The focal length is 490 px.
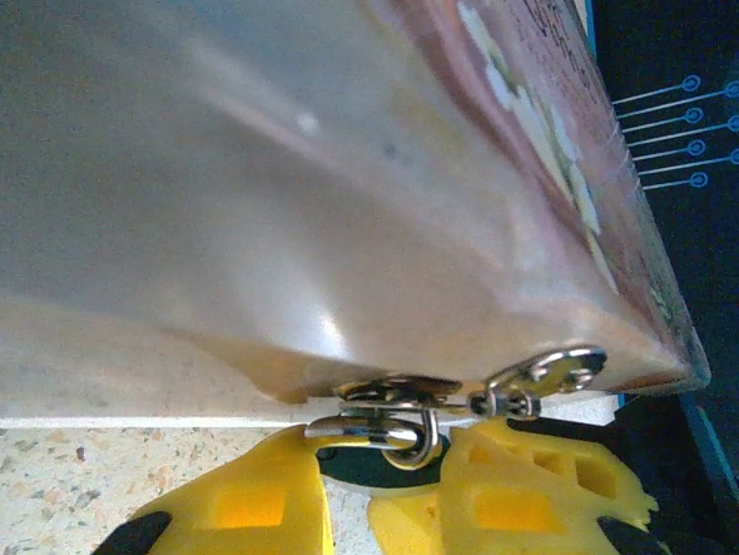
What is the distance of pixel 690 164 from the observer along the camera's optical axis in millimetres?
558

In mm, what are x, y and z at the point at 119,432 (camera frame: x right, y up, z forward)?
(-69, -43, 134)

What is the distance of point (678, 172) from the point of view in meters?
0.566

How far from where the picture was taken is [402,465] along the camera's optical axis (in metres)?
0.078

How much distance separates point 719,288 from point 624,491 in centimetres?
54.4

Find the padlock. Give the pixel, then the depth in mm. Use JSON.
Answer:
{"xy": [366, 429], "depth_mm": 76}

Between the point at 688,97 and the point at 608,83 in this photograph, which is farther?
the point at 608,83

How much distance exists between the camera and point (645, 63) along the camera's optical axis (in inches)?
22.90

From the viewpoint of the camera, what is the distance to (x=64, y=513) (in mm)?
122

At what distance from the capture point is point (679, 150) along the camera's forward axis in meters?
0.564

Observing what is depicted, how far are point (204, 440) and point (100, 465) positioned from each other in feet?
0.103

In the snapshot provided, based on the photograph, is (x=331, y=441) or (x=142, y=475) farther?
(x=142, y=475)

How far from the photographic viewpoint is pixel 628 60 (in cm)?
59.3

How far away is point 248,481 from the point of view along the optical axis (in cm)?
6.9

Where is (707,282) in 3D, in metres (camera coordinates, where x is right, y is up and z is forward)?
(0.392, -0.006, 0.555)

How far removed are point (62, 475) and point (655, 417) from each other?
0.554 ft

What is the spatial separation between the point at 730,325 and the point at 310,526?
64.0 centimetres

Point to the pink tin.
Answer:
(287, 172)

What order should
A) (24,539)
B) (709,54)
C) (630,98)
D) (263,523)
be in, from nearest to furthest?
(263,523), (24,539), (709,54), (630,98)
